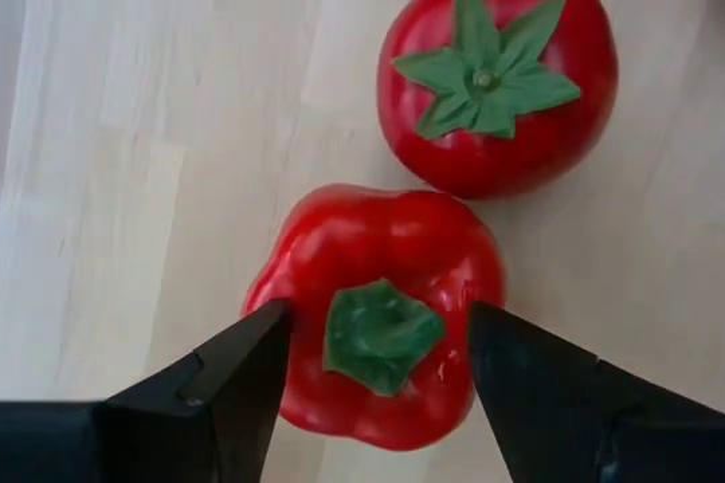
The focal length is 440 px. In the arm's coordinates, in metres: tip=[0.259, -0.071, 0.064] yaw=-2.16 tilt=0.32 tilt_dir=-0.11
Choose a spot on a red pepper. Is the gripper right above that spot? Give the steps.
Red pepper: pixel (377, 311)
Going straight down, the gripper lands at: (366, 321)
Offset right in the picture ~ 0.004 m
Offset up in the picture ~ 0.005 m
Picture right, in the arm's axes = (cos(yaw), sin(yaw)) = (cos(-2.16), sin(-2.16)) = (-0.556, -0.831)
Picture up, in the arm's axes = (-sin(yaw), cos(yaw)) = (0.831, -0.556)
Move = offset right * picture right + offset up * picture up = 0.004 * (-0.556, -0.831) + 0.005 * (0.831, -0.556) = (0.002, -0.006) m
Goal = tip + move = (0.259, -0.071) + (0.002, -0.006) = (0.261, -0.077) m
Distance to move = sqrt(0.002**2 + (-0.006)**2) = 0.006 m
Lined up (within 0.02 m)? 0.006 < 0.02, so yes
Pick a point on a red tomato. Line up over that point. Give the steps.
Red tomato: pixel (498, 87)
Going straight down, the gripper lands at: (366, 321)
Offset right in the picture ~ 0.032 m
Offset up in the picture ~ 0.058 m
Picture right, in the arm's axes = (cos(yaw), sin(yaw)) = (cos(-2.16), sin(-2.16)) = (-0.556, -0.831)
Picture up, in the arm's axes = (-sin(yaw), cos(yaw)) = (0.831, -0.556)
Move = offset right * picture right + offset up * picture up = 0.032 * (-0.556, -0.831) + 0.058 * (0.831, -0.556) = (0.030, -0.059) m
Goal = tip + move = (0.259, -0.071) + (0.030, -0.059) = (0.289, -0.130) m
Distance to move = sqrt(0.030**2 + (-0.059)**2) = 0.066 m
Lined up before the move (within 0.02 m)? 0.066 >= 0.02, so no
